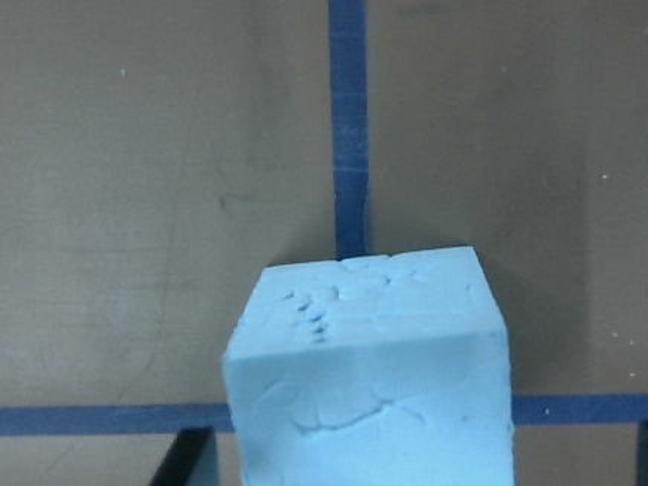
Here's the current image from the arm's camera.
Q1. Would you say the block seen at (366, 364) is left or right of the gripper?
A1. left

